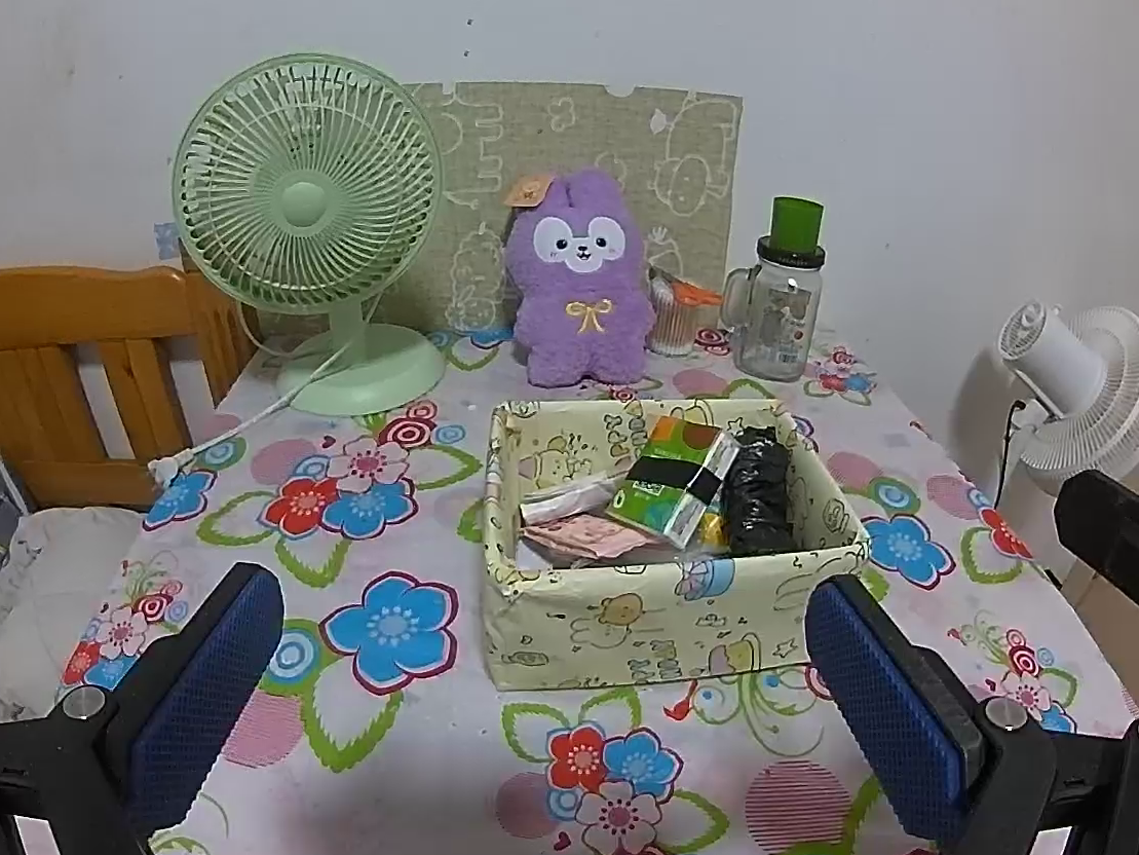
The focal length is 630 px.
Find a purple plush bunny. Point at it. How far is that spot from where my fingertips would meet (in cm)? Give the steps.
Where the fingertips would meet: at (538, 553), depth ≈ 13.1 cm
Purple plush bunny: at (575, 247), depth ≈ 60.9 cm
Ahead = object depth - fingertip depth = 60.9 - 13.1 = 47.8 cm
Right of the fingertips ≈ 3.5 cm
Down from the fingertips ≈ -17.4 cm
Total distance = sqrt(ahead^2 + right^2 + down^2) = sqrt(47.8^2 + 3.5^2 + (-17.4)^2) = 51.0 cm
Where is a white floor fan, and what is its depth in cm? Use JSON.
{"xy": [1060, 354], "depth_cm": 61.2}
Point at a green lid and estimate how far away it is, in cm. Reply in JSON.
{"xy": [798, 219], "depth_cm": 56.9}
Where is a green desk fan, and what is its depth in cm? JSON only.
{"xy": [307, 173], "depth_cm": 42.3}
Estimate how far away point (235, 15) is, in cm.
54.0
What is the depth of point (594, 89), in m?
0.621
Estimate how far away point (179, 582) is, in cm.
37.6
